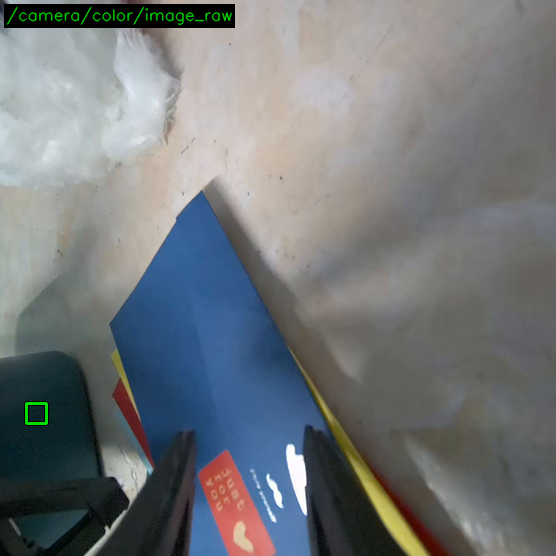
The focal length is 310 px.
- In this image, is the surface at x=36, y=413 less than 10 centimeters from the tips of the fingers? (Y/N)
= N
